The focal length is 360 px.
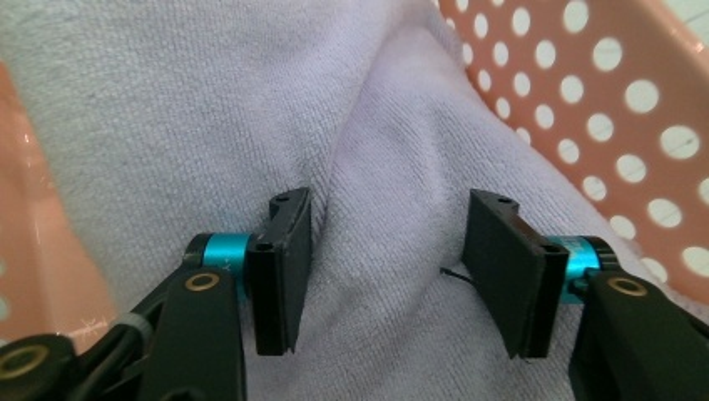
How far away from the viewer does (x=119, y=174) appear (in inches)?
3.60

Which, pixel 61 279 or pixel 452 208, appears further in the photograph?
pixel 61 279

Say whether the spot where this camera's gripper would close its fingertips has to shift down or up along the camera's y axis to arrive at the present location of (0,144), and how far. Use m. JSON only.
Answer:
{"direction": "up", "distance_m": 0.032}

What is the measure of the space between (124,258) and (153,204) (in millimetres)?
16

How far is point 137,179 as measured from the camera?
9.2cm

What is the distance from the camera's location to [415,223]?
0.370 feet

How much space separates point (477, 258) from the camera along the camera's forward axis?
0.102 metres

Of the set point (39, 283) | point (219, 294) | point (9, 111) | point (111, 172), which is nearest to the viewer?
point (219, 294)

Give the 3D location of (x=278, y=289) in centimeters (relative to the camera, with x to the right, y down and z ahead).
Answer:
(-1.6, 1.9, 7.6)

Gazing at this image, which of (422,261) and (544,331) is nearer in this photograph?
(544,331)

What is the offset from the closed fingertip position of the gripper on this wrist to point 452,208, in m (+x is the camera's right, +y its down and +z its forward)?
(0.022, -0.005, 0.006)

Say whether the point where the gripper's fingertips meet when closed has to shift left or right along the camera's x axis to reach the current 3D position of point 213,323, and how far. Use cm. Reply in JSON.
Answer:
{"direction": "left", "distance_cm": 3.3}

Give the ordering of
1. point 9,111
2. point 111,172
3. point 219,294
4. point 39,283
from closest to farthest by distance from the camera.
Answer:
point 219,294 < point 111,172 < point 39,283 < point 9,111

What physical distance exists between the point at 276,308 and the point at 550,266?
0.187ft

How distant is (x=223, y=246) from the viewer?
0.081 m

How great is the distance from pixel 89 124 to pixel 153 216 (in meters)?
0.028

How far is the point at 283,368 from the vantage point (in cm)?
10.7

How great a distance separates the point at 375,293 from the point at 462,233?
0.038 meters

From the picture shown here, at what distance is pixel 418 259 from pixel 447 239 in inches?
0.55

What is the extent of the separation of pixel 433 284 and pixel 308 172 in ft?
0.172

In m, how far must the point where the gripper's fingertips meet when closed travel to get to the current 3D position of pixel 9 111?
0.181

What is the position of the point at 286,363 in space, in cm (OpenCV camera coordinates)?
(-2.0, 4.8, 10.7)

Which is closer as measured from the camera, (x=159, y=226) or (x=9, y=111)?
(x=159, y=226)

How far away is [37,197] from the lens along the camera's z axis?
0.155 metres

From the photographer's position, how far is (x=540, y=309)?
0.075m

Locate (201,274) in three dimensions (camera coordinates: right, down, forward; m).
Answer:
(-0.030, 0.015, 0.071)

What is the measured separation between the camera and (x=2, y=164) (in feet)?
0.496
